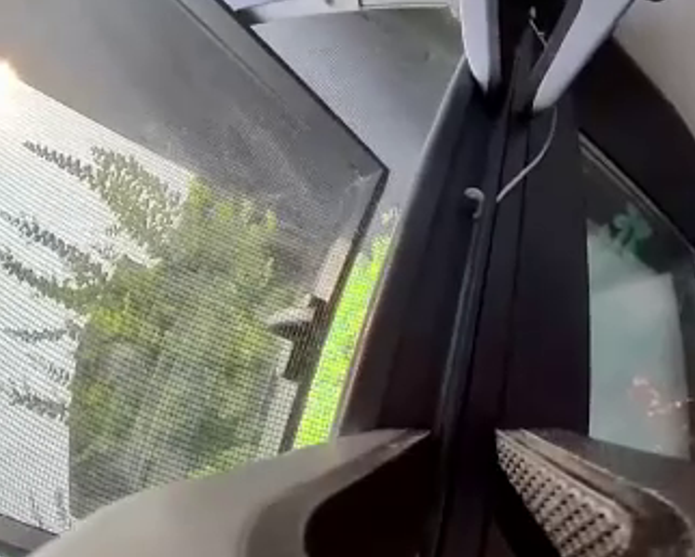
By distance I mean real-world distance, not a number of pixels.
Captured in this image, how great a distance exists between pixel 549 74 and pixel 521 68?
0.049 metres

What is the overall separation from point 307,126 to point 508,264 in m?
0.512

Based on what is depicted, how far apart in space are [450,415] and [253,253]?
42.9cm

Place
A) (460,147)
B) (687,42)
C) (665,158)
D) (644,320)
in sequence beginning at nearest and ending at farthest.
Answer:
(460,147)
(687,42)
(665,158)
(644,320)

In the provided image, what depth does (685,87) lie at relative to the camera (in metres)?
0.258

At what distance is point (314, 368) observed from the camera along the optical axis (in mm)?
460

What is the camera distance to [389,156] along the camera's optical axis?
2.047ft

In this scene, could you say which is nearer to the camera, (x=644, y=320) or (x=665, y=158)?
(x=665, y=158)

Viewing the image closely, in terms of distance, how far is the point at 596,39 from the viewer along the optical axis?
110 mm

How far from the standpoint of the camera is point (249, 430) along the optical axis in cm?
43.9

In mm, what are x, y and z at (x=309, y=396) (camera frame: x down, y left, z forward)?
(157, 56, 450)

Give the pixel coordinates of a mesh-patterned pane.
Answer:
(67, 251)

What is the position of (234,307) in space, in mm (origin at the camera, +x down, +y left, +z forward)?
(39, 152, 460)

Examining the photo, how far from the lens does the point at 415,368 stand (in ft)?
0.344

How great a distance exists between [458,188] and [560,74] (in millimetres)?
99

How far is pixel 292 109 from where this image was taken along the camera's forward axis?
0.521 metres

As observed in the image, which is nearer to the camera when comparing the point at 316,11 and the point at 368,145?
the point at 316,11

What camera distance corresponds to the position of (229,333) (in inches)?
17.69
